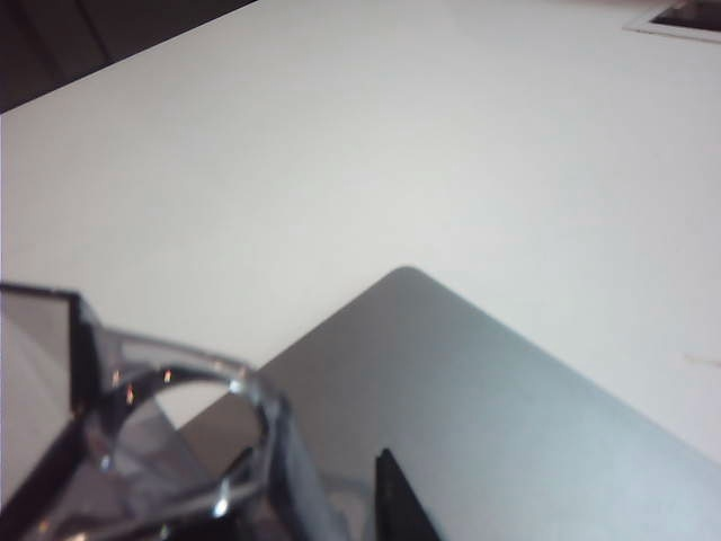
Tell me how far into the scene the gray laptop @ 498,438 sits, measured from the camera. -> 167 millimeters.
